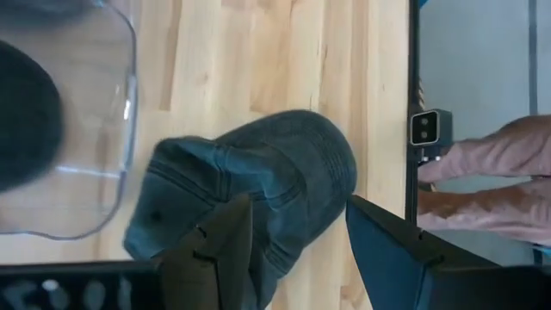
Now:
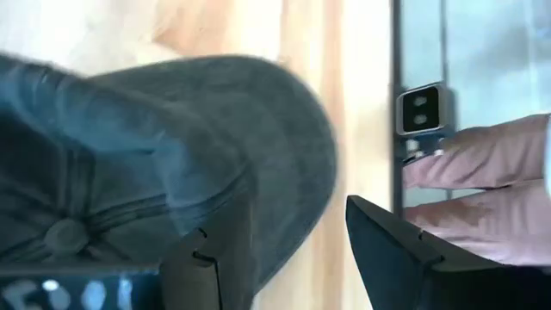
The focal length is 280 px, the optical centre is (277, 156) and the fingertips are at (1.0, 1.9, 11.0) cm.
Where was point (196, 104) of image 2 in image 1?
[275, 145]
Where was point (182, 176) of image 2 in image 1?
[270, 185]
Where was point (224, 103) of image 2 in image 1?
[288, 143]
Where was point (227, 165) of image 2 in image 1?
[290, 178]
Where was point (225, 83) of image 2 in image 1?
[289, 130]
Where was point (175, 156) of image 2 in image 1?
[267, 176]
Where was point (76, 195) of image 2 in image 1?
[223, 191]
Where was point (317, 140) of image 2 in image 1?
[341, 159]
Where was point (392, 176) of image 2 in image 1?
[405, 174]
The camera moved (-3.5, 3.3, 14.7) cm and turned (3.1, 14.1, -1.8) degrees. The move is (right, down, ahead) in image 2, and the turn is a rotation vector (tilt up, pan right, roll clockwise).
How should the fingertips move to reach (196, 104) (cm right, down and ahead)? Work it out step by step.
Same point in image 1: (275, 145)
Lens distortion: small
Corrected for the turn = (275, 145) rotated by (-3.1, -14.1, 1.8) degrees = (205, 159)
Parallax in y = 159 - 104 = 55 px
Pixels from centre = 159 - 156 = 3 px
Depth = (focal length × move down - pixels from centre × move ahead) / parallax = (280 × 3.3 - 3 × 14.7) / 55 = (924 - 44.1) / 55 = 879.9 / 55 = 16.0 cm
Right of the camera = (x - centre x) × depth / focal length = (196 - 277) × 16.0 / 280 = -4.6 cm
Down from the camera = (y - centre y) × depth / focal length = (104 - 156) × 16.0 / 280 = -3.0 cm
Offset = (right, down, depth) - fingertips = (-4.6, -3.0, 16.0) - (1.0, 1.9, 11.0) = (-5.6, -4.9, 5.0) cm
Is that point where the fingertips would close? no
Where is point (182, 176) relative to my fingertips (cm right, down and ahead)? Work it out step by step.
Same point in image 1: (270, 185)
Lens distortion: small, but the shift is too small to rely on once the turn is undone
Depth by eye ≈ 11.6 cm
Right of the camera = (x - centre x) × depth / focal length = (182 - 277) × 11.6 / 280 = -3.9 cm
Down from the camera = (y - centre y) × depth / focal length = (176 - 156) × 11.6 / 280 = 0.8 cm
Offset = (right, down, depth) - fingertips = (-3.9, 0.8, 11.6) - (1.0, 1.9, 11.0) = (-4.9, -1.1, 0.6) cm
Is that point where the fingertips would close? maybe
